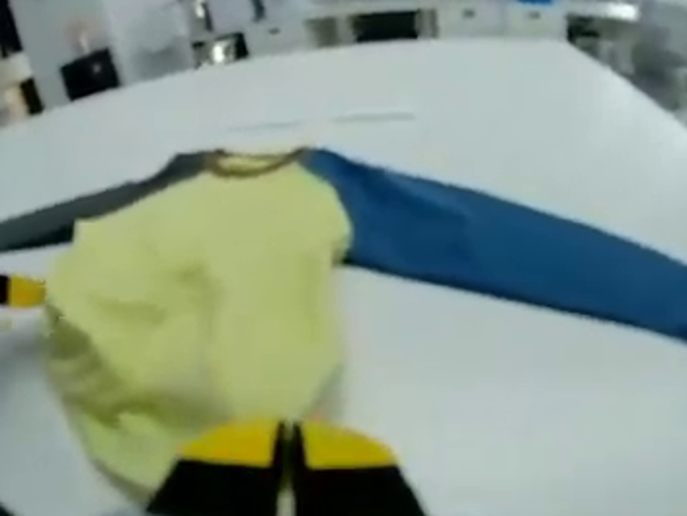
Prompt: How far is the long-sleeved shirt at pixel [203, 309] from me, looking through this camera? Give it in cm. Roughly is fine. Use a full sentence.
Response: The depth of the long-sleeved shirt at pixel [203, 309] is 26 centimeters.

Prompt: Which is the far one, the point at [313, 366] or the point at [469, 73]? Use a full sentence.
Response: Comparing the point at [469, 73] and the point at [313, 366], the more distant object is the point at [469, 73].

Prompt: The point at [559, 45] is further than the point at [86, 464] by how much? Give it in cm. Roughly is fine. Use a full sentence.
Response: The distance from the camera to the point at [559, 45] exceeds that to the point at [86, 464] by 70 centimeters.

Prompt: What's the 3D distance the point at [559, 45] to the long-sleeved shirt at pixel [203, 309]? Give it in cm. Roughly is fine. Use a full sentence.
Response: From the point at [559, 45] to the long-sleeved shirt at pixel [203, 309] it is 111 centimeters.

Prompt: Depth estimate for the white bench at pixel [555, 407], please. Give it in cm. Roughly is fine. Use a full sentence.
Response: In this image, the depth of the white bench at pixel [555, 407] is roughly 20 centimeters.

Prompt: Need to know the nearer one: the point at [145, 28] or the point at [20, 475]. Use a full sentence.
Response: Of the point at [145, 28] and the point at [20, 475], the lower depth value goes to the point at [20, 475].

